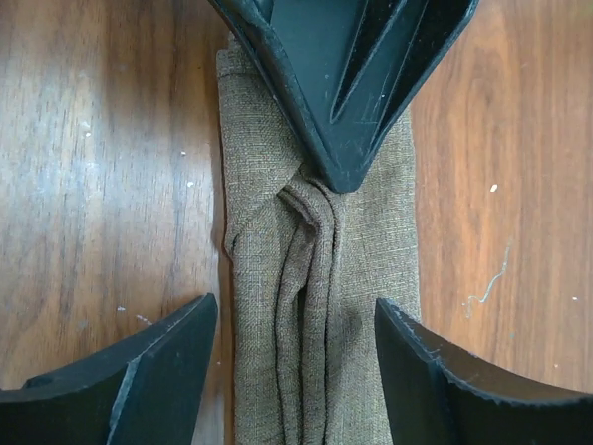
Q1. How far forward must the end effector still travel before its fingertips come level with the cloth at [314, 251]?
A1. Approximately 0.015 meters.

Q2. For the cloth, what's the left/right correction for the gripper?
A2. 0.008 meters right.

